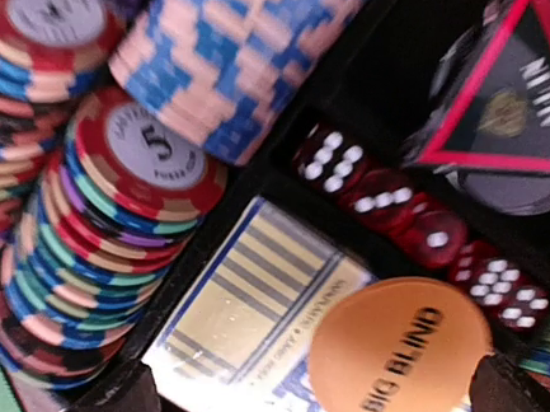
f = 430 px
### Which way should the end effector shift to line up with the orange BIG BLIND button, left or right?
right

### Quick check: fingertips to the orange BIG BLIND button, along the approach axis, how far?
0.010 metres

